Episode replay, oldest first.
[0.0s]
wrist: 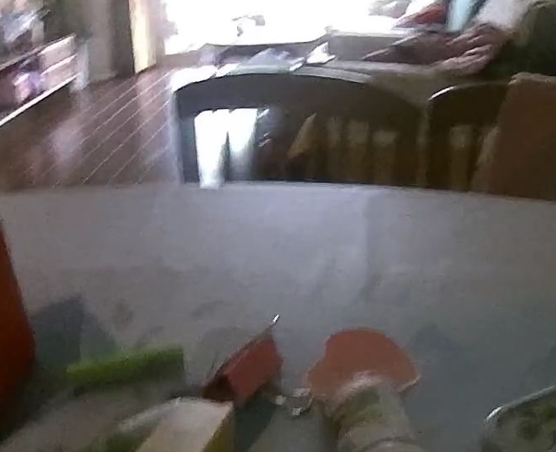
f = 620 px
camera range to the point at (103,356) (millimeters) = 442
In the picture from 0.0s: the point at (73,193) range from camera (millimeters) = 721
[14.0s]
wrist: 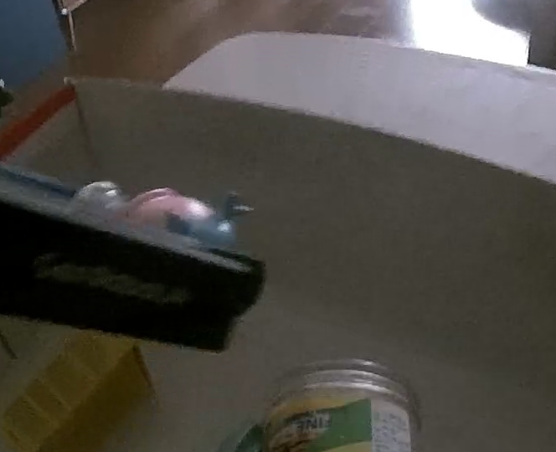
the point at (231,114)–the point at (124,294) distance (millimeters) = 161
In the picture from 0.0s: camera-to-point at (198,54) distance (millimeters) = 5117
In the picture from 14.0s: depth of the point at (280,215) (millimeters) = 289
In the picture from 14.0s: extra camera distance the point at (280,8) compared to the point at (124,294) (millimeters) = 2360
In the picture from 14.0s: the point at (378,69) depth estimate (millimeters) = 485
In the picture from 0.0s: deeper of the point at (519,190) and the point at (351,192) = point at (519,190)
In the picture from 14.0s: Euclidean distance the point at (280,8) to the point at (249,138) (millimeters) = 2372
